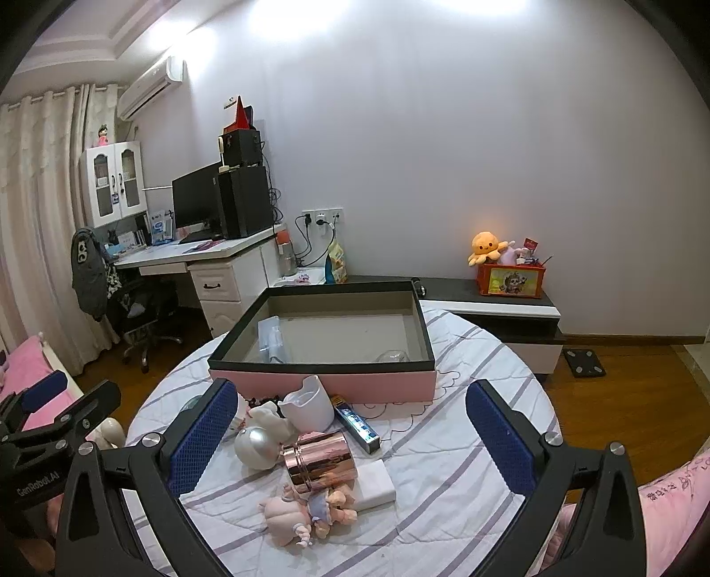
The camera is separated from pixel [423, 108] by 42.7 inches.
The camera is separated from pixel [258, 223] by 54.7 inches.
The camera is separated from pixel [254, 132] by 48.4 inches.
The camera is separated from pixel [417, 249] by 56.1 inches.
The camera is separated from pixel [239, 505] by 7.5 inches.
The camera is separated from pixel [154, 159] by 64.5 inches.
